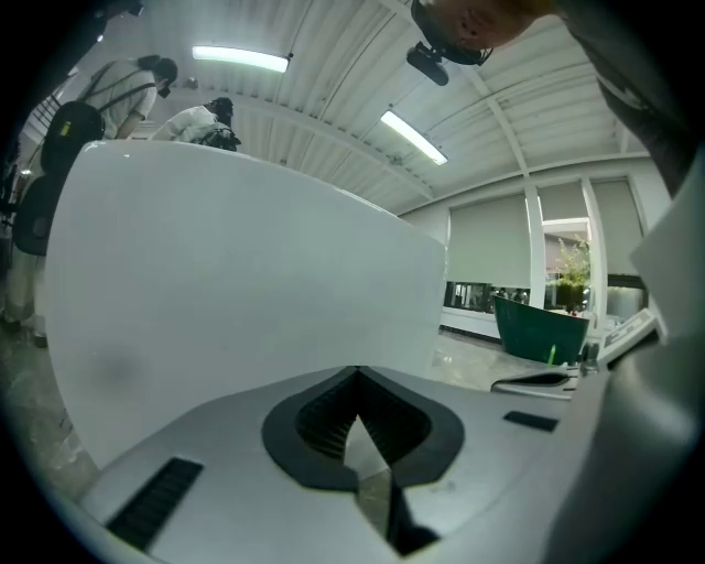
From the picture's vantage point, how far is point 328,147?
2.63 metres

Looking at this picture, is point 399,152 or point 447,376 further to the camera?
point 399,152

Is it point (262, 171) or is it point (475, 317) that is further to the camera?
point (475, 317)

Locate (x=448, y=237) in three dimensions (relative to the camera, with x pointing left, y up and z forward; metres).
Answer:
(-1.987, 0.974, 3.203)

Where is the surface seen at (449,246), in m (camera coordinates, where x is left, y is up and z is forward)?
(-2.012, 0.787, 3.221)

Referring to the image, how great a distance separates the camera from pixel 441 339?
2.10 metres

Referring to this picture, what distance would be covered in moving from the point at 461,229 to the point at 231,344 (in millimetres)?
3907

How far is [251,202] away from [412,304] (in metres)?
0.30

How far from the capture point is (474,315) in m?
2.47

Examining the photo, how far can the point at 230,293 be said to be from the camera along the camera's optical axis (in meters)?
0.16

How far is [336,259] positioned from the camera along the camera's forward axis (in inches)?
8.72

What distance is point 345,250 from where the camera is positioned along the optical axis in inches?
8.95

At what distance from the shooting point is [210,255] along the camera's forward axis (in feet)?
0.49

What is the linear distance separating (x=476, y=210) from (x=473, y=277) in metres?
1.37

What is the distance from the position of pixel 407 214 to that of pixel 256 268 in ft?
15.66

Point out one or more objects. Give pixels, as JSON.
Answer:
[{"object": "green bin", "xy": [540, 327]}]

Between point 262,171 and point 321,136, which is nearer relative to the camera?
point 262,171

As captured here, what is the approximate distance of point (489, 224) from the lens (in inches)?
100.95
